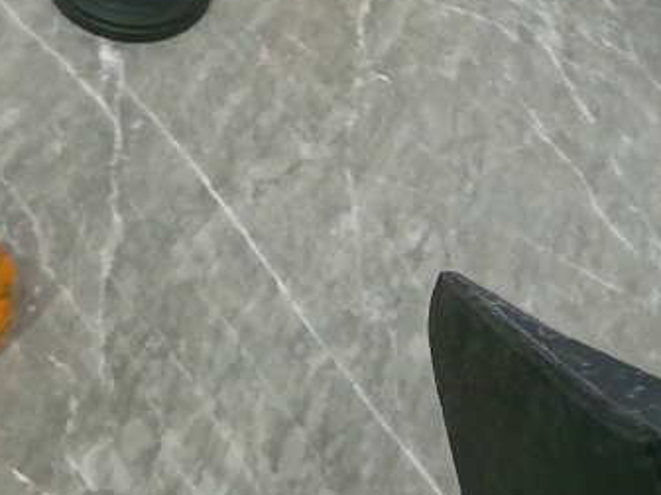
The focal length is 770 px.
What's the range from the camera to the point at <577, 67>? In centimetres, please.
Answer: 59.0 centimetres or so.
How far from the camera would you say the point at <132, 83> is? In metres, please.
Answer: It's 0.472 metres away.
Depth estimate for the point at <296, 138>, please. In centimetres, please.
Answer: I'd estimate 48.9 centimetres.
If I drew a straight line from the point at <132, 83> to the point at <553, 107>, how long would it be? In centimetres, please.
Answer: Around 29.7 centimetres.
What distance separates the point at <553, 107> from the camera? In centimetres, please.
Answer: About 56.5 centimetres from the camera.
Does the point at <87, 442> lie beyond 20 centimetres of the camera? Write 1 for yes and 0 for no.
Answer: 1
